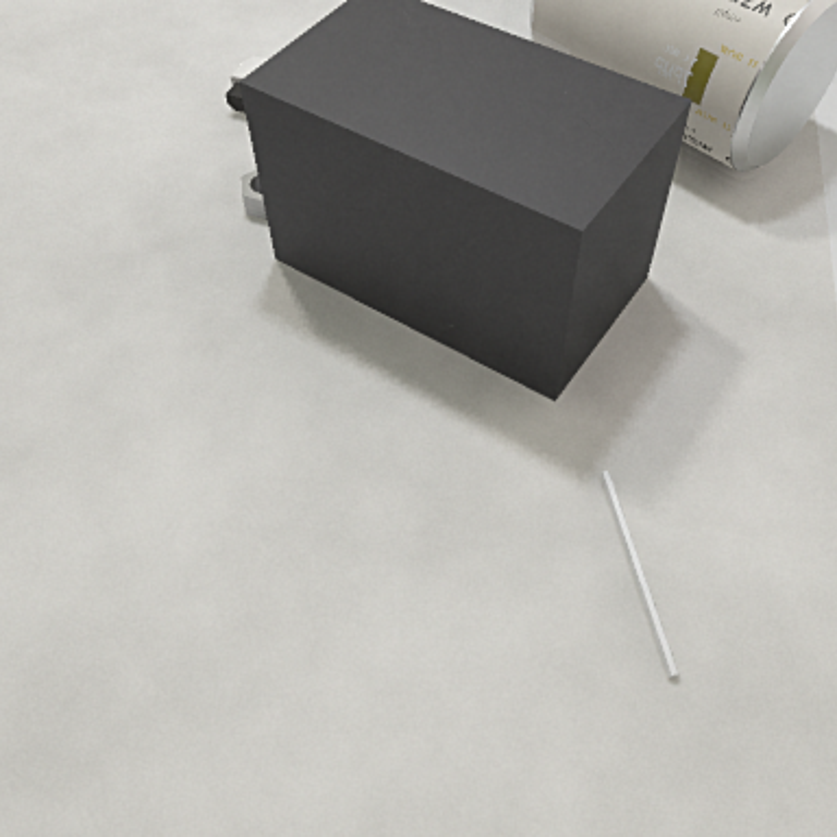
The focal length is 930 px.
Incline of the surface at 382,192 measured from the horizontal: 90°
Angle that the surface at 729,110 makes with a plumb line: 6°
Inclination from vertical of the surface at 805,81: 0°
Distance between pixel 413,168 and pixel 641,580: 13.9 cm
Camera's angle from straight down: 36°
